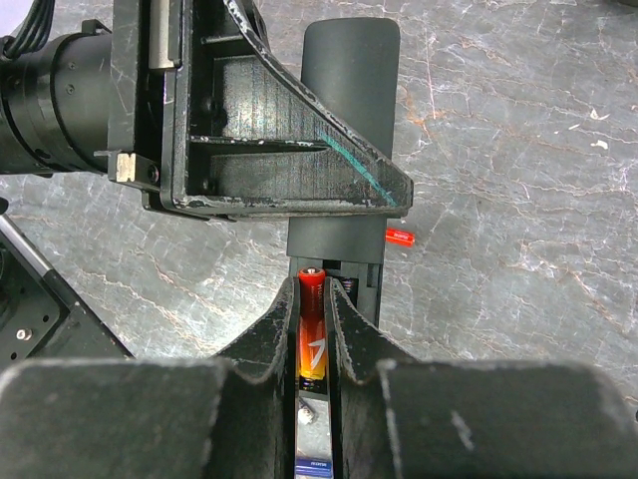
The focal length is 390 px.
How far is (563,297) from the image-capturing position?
26.2 cm

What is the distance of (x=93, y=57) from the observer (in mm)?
147

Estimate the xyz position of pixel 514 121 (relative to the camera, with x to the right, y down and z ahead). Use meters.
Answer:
(0.155, -0.093, 0.304)

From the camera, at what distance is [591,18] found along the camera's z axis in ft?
1.030

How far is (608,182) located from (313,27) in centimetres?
24.7

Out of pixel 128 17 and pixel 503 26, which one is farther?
pixel 503 26

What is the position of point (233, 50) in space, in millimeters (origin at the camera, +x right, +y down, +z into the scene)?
(-31, -71, 145)

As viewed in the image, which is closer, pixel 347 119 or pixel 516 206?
pixel 347 119

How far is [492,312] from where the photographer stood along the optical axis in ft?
0.883

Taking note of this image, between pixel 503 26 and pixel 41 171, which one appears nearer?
pixel 41 171

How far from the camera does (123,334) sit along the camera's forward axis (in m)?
0.324

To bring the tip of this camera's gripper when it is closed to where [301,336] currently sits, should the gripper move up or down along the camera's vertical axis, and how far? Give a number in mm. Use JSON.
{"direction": "down", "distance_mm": 19}

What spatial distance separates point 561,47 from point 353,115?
0.889 feet

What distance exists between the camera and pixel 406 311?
282 mm

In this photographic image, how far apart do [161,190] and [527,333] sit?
24.7 centimetres

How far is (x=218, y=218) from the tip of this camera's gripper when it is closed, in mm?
56

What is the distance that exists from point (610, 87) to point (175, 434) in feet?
1.241

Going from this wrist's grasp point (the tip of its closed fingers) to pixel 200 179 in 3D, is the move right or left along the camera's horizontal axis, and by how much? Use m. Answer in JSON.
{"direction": "left", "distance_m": 0.040}

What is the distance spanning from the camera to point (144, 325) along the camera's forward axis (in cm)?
32.2

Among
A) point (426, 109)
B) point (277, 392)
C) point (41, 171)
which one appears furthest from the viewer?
point (426, 109)

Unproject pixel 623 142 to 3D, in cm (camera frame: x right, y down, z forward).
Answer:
(22.4, -7.2, 28.2)

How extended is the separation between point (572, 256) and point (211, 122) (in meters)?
0.255

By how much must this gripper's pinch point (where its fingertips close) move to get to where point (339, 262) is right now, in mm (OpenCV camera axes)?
(11, -9, 2)

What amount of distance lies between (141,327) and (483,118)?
328 millimetres

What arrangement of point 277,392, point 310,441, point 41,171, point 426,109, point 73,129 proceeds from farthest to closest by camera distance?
point 426,109, point 310,441, point 41,171, point 73,129, point 277,392

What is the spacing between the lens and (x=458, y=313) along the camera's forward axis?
0.898 feet

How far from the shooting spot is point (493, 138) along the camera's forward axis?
303 millimetres
